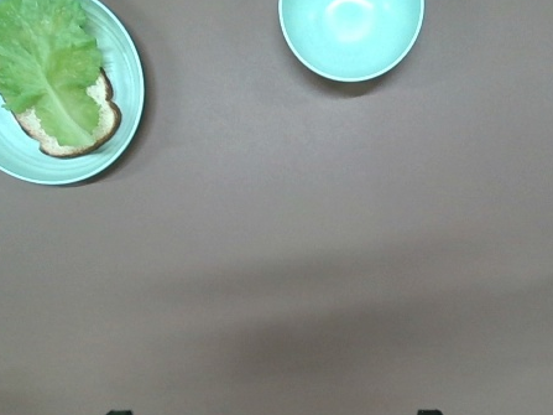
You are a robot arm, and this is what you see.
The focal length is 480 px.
How far is the spot at 286,14 from where the picture was taken in centimetres? Answer in a sentence. The scene depth at the spot at 286,14 is 48 cm.
The spot at 360,140 is how far from the camera in centimetres? Answer in a sentence. The z-distance from the camera to the spot at 360,140 is 52 cm.
How long would a straight line from the spot at 360,140 to the spot at 509,399 be in centimetres? Answer in a sentence. The estimated distance from the spot at 509,399 to the spot at 360,140 is 35 cm.
From the camera's point of view, is the spot at 56,125 more than 30 cm away? Yes or no? yes
For this image, determine the depth of the spot at 509,399. In centimetres, please. Answer in a sentence. Along the camera's viewing axis, the spot at 509,399 is 53 cm out.
Camera distance of the spot at 290,331 in centimetres? Answer in a sentence. The camera sees the spot at 290,331 at a depth of 54 cm.
